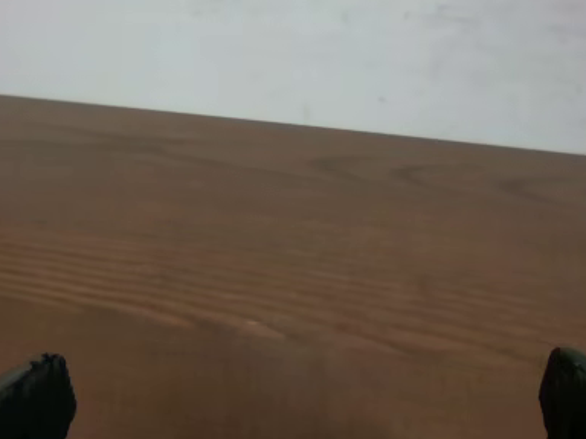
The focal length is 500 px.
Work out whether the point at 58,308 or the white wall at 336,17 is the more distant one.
The white wall at 336,17.

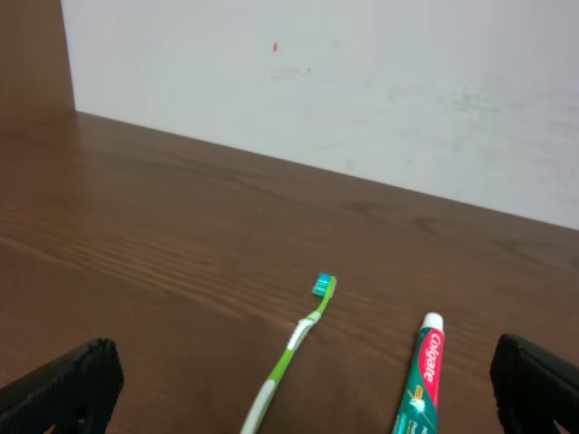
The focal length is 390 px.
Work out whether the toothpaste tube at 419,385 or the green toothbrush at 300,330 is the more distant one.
The green toothbrush.

